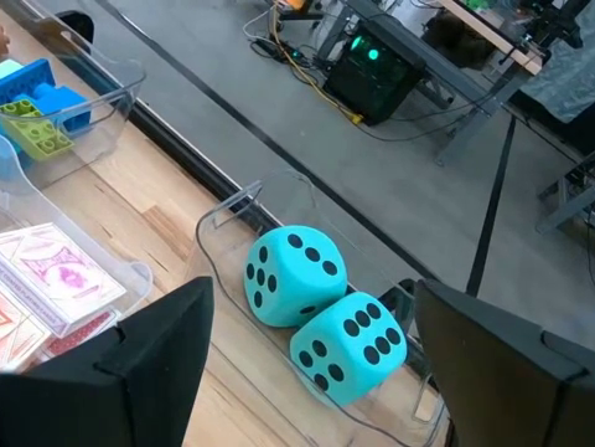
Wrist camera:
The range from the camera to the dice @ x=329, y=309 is 0.37 metres.
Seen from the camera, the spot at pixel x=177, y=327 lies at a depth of 0.08 metres.
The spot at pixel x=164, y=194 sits 0.47 metres from the camera.
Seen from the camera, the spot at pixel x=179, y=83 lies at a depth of 2.15 metres.
